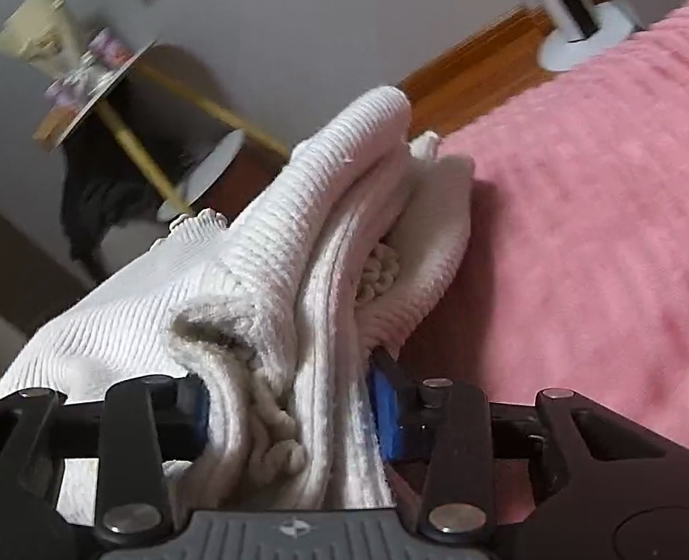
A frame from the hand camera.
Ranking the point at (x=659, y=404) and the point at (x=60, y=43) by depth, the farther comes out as the point at (x=60, y=43).
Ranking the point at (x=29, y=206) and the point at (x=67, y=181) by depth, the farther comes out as the point at (x=29, y=206).
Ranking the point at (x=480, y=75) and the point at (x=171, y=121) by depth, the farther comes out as the point at (x=171, y=121).
